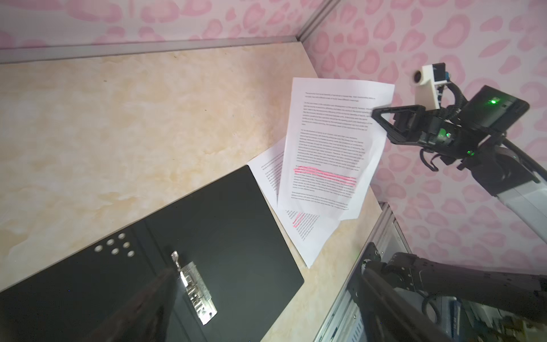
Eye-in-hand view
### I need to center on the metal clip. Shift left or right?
left

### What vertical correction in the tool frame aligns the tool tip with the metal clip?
down by 227 millimetres

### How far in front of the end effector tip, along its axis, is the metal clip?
160 millimetres

